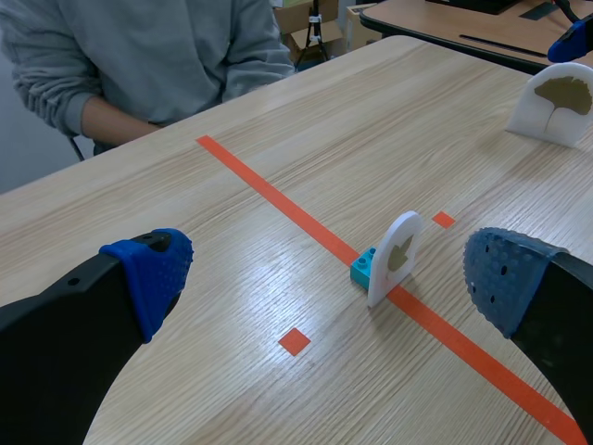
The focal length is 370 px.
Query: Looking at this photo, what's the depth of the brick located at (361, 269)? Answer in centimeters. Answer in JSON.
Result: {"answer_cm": 33.4}
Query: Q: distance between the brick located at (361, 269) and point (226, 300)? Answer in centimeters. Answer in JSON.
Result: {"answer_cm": 12.8}
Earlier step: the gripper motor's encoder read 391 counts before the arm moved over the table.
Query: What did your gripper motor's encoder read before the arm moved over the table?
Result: 391 counts
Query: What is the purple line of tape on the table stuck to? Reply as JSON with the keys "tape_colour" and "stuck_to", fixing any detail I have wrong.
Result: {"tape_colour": "orange-red, not purple", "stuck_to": "the wooden tabletop"}
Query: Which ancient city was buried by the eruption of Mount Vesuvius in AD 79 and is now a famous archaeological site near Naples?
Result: The city was Pompeii.
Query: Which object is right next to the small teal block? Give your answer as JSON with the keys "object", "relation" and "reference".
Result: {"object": "white rounded panel with a leaf shape on it", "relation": "next to", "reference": "small teal block"}
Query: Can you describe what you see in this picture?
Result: Two blue-tipped gripper fingers reach over a light wooden table marked with reddish tape, where white rounded panels with leaf designs stand and a person in a grey top sits at the far side.
